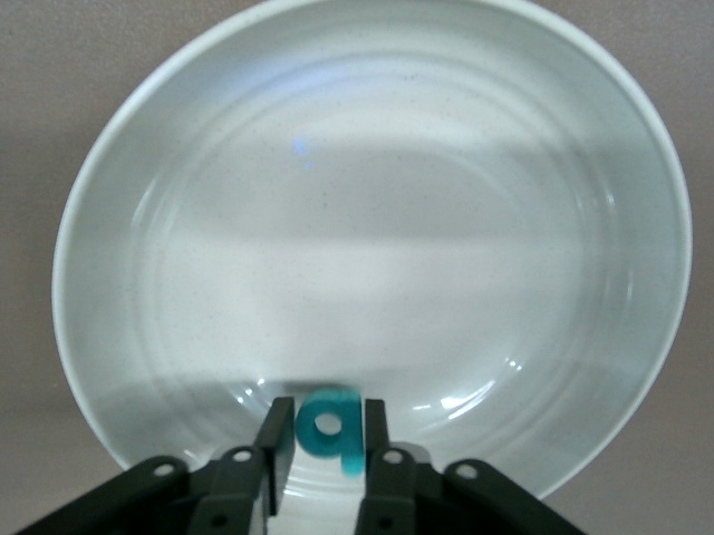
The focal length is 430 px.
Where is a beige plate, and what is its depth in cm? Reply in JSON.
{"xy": [367, 222], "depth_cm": 14.4}
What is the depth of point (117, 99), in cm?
12.6
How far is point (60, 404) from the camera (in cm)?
16.1
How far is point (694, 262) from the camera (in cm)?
17.0
